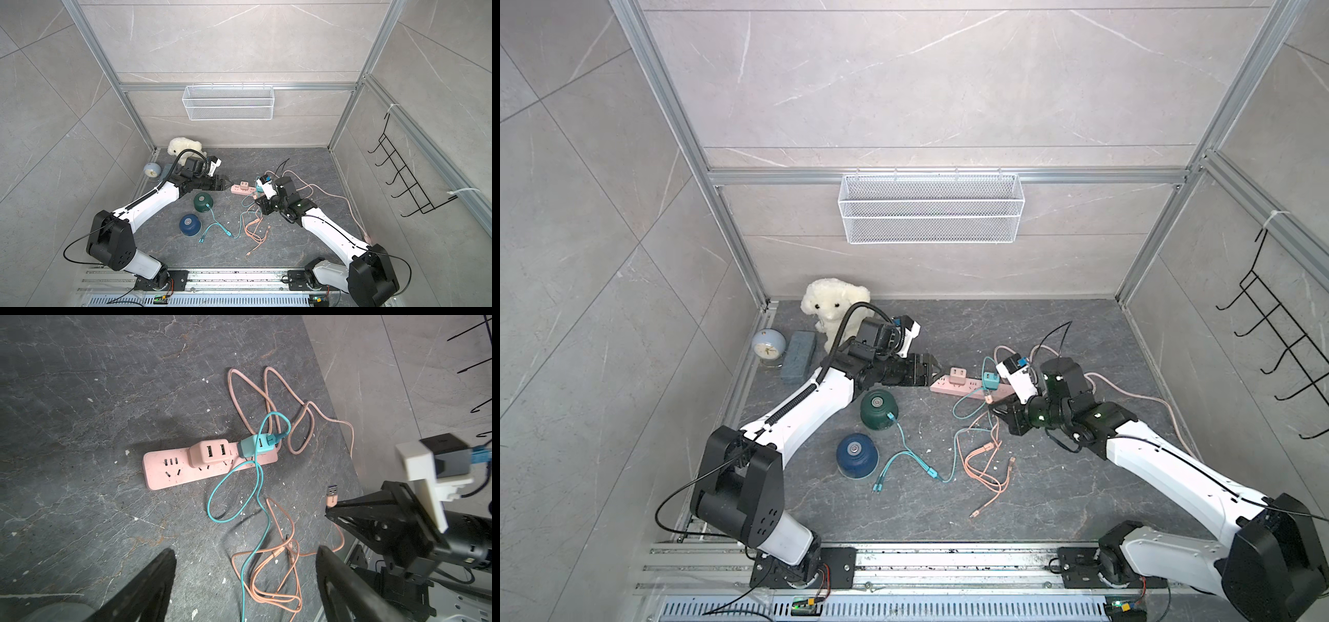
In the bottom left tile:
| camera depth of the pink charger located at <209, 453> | 8.1 in. |
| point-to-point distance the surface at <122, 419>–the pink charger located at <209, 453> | 4.8 in. |
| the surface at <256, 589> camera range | 11.2 in. |
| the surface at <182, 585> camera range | 8.9 in. |
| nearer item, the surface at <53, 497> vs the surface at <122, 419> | The surface at <53, 497>. |
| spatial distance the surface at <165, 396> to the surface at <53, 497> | 6.6 in. |
